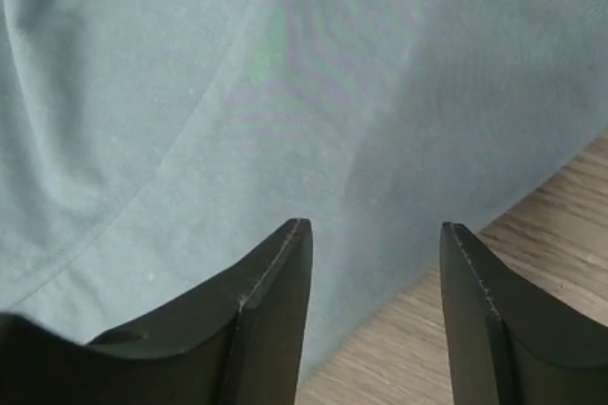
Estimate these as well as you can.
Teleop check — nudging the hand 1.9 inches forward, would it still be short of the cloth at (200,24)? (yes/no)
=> yes
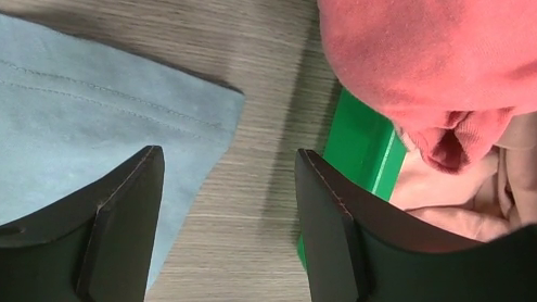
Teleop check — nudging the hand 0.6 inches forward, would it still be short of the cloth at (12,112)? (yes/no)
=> yes
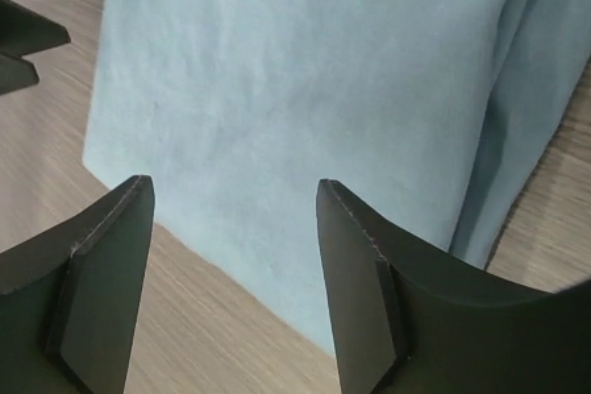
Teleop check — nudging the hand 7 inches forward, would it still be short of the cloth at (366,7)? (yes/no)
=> no
